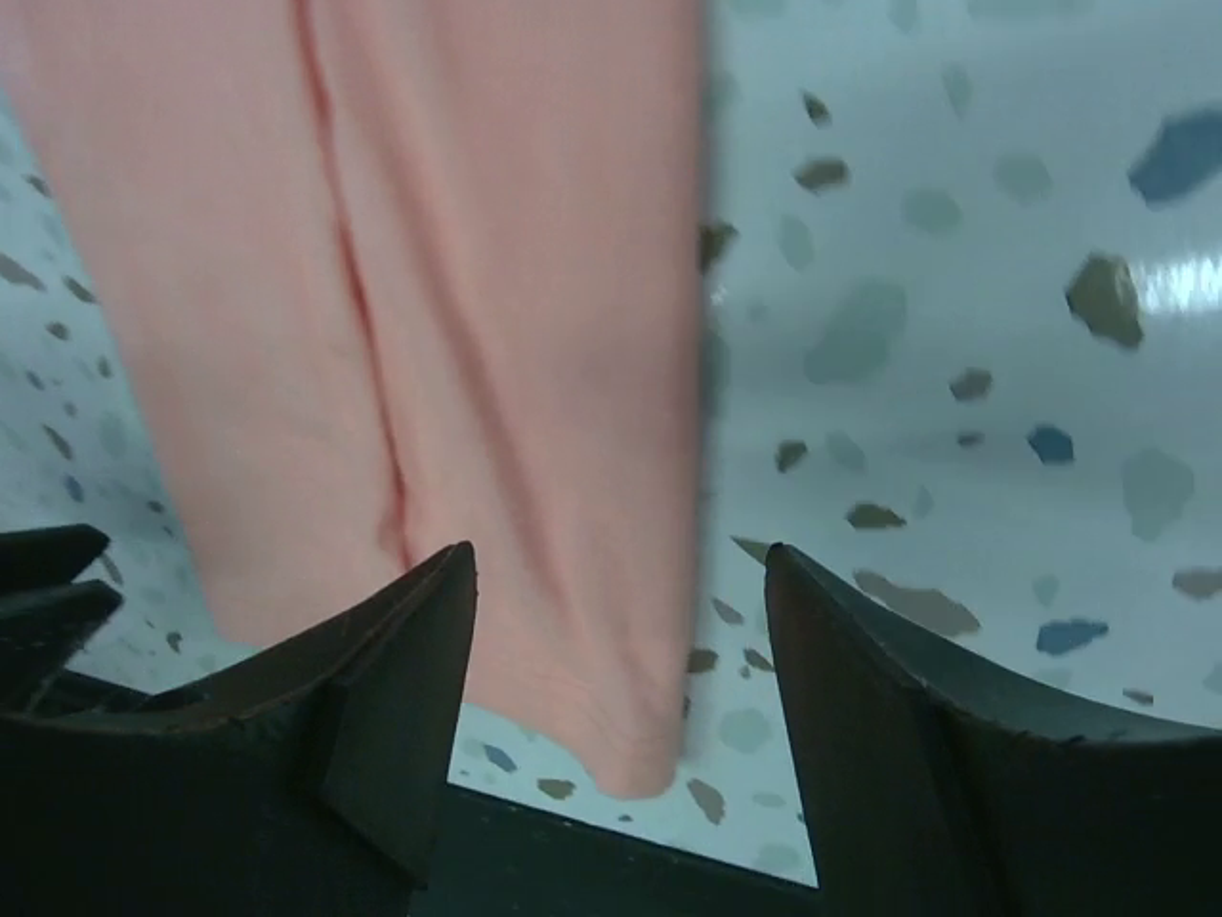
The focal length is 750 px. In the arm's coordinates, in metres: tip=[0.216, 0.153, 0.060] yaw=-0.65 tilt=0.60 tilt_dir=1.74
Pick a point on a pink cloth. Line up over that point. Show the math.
Pink cloth: at (384, 234)
Where the gripper would land: (715, 452)
Offset right in the image: about -0.093 m
Offset up in the image: about 0.048 m
Image right, in the arm's axes = (cos(yaw), sin(yaw)) = (cos(-0.65), sin(-0.65)) = (0.796, -0.605)
Image up, in the arm's axes = (-sin(yaw), cos(yaw)) = (0.605, 0.796)
Move = offset right * image right + offset up * image up = -0.093 * (0.796, -0.605) + 0.048 * (0.605, 0.796) = (-0.045, 0.094) m
New position = tip + move = (0.216, 0.153) + (-0.045, 0.094) = (0.171, 0.247) m
Length of the move = sqrt((-0.045)^2 + 0.094^2) = 0.104 m
Lined up already (within 0.02 m)? 0.104 >= 0.02, so no
